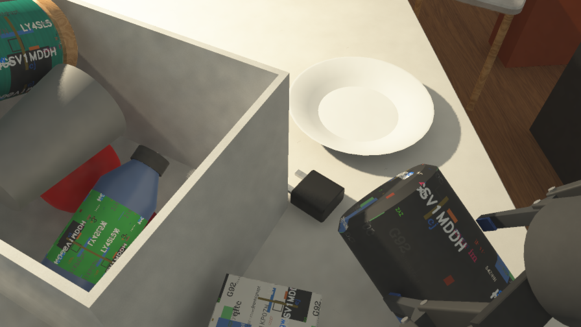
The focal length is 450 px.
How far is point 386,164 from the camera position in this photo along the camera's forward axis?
0.49 meters

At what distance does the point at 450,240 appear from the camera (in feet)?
0.96

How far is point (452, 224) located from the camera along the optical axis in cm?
29.7

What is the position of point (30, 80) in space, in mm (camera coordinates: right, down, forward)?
(-210, -67, 365)

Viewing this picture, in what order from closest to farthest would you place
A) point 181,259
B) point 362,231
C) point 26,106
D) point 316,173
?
point 181,259
point 362,231
point 26,106
point 316,173

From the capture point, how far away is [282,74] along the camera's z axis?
1.068 feet

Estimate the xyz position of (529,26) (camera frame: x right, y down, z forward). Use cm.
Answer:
(98.0, -56.0, 185.1)

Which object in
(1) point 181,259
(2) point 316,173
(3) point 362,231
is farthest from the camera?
(2) point 316,173

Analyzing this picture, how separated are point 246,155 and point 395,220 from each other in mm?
109

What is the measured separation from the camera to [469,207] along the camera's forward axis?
459mm

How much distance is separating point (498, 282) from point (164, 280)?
8.48 inches

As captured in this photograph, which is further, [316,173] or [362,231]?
[316,173]

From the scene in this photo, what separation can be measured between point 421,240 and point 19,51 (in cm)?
32.7

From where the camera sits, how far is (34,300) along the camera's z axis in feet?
0.98

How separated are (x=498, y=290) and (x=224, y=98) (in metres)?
0.25

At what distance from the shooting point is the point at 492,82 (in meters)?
1.94

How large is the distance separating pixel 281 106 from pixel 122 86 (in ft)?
0.62

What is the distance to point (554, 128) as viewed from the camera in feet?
5.28

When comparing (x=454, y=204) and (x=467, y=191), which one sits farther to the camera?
(x=467, y=191)

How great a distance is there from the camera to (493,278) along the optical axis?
0.974 ft

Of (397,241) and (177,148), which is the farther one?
(177,148)

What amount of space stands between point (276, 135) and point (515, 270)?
256mm

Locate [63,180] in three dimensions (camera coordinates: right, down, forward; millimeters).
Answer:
(-196, 14, 390)
